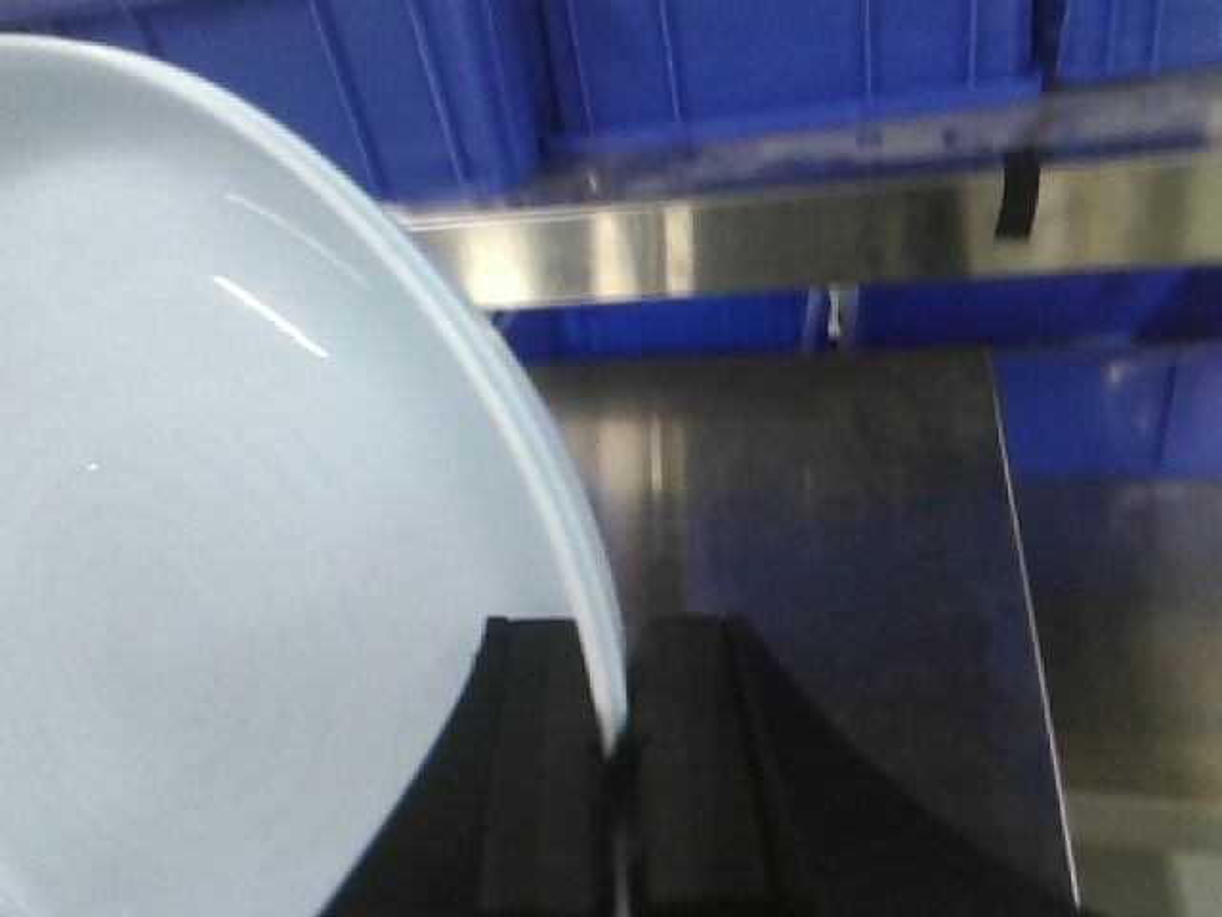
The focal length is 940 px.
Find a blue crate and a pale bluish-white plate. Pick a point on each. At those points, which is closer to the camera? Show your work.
Blue crate: at (652, 71), depth: about 63.0 cm
Pale bluish-white plate: at (281, 467), depth: about 13.5 cm
Comparison: 13.5 < 63.0
Answer: pale bluish-white plate
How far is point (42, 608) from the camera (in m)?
0.152
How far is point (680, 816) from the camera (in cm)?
8.0
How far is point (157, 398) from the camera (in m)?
0.140
